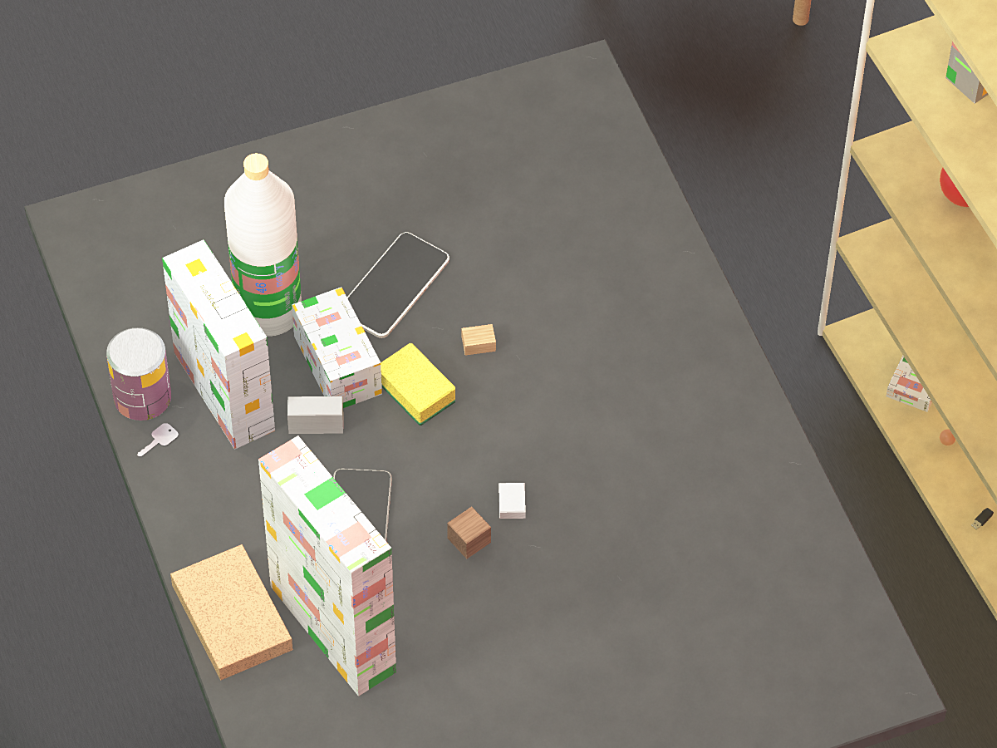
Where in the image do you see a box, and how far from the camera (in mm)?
(336,347), 4286 mm

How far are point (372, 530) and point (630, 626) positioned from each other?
0.43m

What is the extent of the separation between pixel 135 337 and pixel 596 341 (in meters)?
0.60

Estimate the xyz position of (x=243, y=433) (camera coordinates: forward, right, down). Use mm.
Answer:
(4266, -324, 75)

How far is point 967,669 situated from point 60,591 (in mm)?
1412

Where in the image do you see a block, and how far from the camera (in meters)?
[512,500], 4.225 meters

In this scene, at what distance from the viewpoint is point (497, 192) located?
14.827 ft

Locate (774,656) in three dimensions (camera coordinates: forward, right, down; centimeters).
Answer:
(412.2, 33.8, 34.5)

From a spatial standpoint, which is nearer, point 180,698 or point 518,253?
point 518,253

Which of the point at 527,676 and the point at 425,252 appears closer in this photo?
the point at 527,676

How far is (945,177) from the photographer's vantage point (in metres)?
5.01

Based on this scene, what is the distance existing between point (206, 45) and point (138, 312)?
1.55 meters

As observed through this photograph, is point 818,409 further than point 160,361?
Yes

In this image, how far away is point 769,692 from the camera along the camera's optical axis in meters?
4.09

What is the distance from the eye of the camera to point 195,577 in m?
4.14

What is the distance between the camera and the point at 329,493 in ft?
12.80

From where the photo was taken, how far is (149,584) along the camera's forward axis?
17.252 feet

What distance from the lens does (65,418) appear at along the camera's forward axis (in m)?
5.43

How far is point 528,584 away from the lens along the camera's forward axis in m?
4.18
